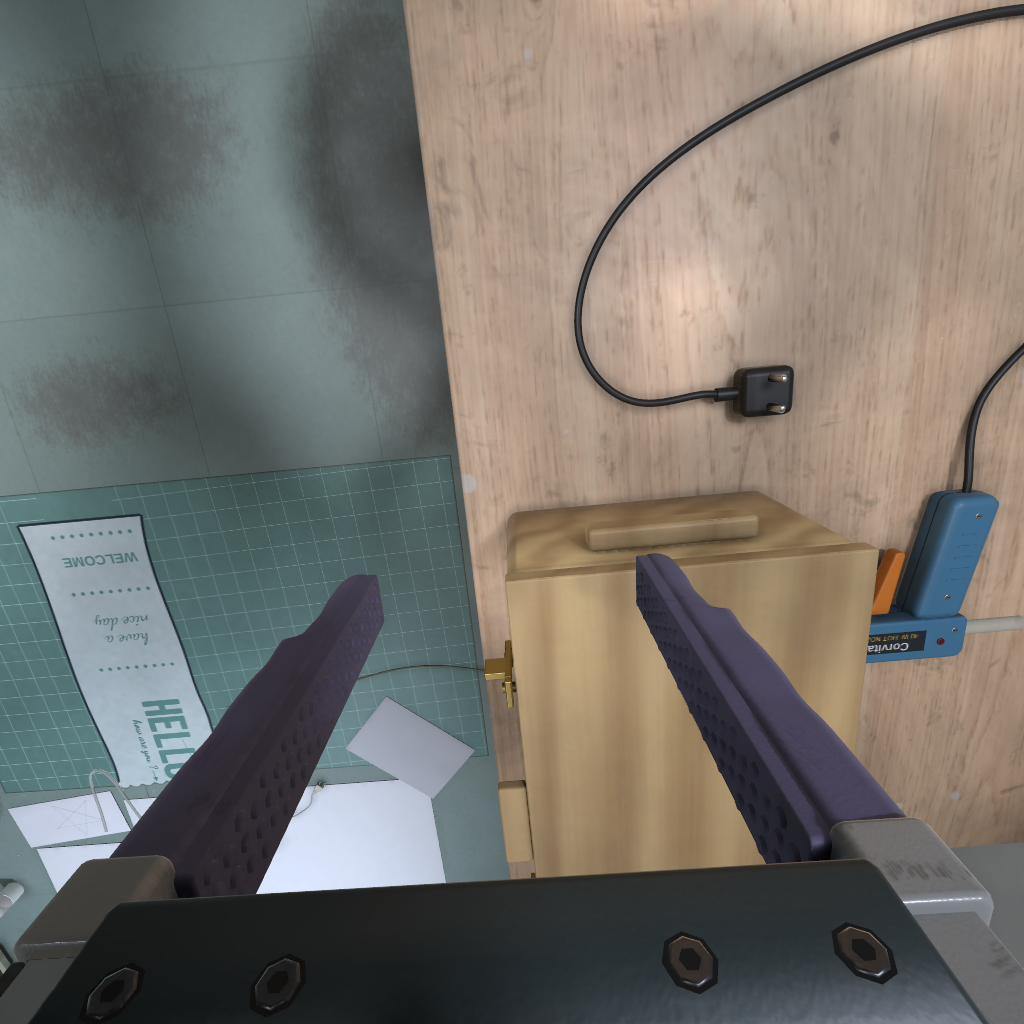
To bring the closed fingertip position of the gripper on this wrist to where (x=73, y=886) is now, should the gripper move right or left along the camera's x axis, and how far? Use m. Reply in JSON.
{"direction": "left", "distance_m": 0.054}

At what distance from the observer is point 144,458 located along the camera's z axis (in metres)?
1.28

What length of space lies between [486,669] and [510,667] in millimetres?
14

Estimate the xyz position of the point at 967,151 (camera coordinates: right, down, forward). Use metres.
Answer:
(0.296, -0.234, 0.339)

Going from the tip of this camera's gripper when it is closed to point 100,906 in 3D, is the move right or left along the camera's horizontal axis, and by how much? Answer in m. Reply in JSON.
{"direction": "left", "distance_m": 0.048}

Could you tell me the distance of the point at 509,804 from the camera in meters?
0.33

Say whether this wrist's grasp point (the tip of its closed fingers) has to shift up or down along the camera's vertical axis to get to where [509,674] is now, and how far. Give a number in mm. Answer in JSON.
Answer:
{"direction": "down", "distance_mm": 69}

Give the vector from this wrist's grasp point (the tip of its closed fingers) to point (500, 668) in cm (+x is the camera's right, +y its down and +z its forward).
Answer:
(-0.5, 6.8, 14.1)

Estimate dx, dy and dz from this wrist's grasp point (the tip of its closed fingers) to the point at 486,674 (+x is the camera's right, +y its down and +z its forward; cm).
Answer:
(-1.4, 7.0, 13.8)

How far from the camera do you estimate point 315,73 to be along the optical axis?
1.06 meters

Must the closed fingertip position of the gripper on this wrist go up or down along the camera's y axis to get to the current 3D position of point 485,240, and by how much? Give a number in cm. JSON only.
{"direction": "up", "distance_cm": 20.8}

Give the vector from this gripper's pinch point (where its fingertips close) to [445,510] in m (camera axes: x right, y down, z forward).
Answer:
(-0.167, -0.028, 1.156)

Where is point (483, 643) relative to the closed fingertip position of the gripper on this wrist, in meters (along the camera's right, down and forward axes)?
(-0.023, 0.087, 0.275)

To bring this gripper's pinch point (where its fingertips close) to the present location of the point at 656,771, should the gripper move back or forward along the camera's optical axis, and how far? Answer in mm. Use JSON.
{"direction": "forward", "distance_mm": 151}

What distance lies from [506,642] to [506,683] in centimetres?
4.2

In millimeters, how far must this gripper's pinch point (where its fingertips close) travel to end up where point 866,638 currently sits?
240

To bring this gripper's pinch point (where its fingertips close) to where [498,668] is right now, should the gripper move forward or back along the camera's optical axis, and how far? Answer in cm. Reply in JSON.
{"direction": "forward", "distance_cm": 14.1}

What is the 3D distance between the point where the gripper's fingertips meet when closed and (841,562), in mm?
210

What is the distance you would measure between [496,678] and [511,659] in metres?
0.02

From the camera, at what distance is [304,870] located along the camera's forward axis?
65.44 inches
